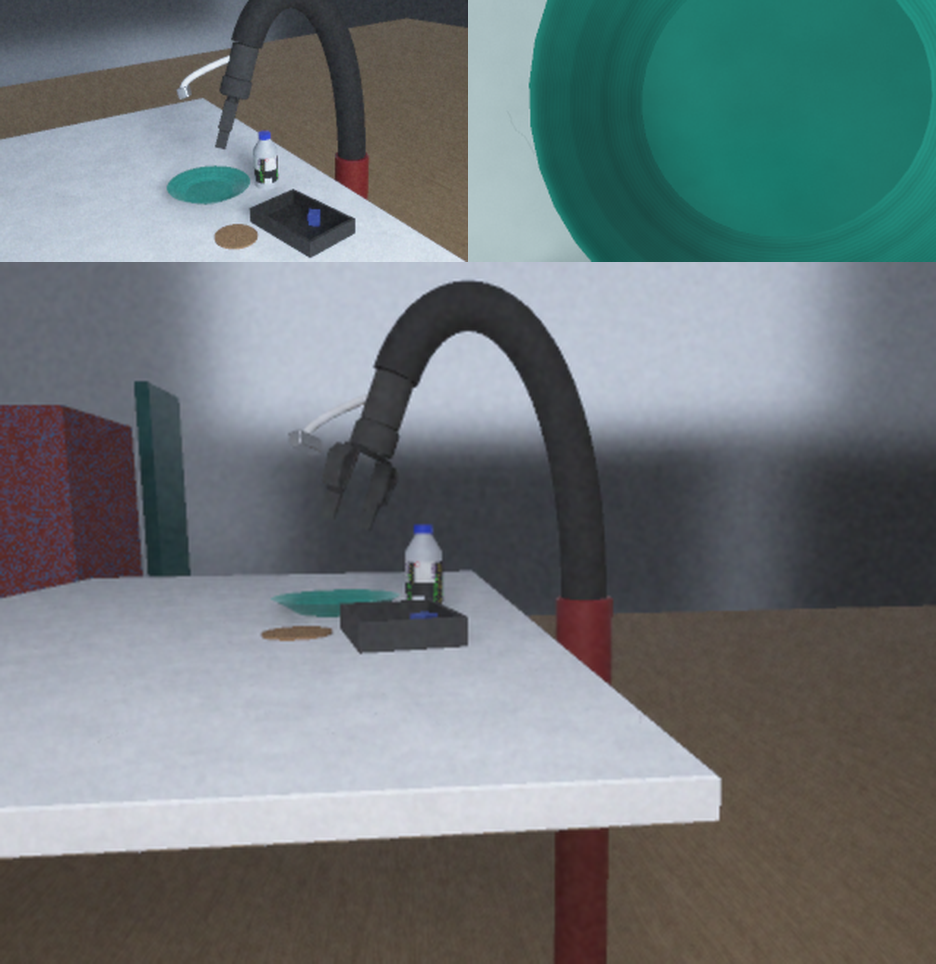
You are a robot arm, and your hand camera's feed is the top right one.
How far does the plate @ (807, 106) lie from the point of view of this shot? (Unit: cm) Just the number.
24.9
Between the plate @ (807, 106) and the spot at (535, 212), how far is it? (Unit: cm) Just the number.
13.2
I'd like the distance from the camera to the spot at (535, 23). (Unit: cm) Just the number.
25.2
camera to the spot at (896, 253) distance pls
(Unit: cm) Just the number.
24.9
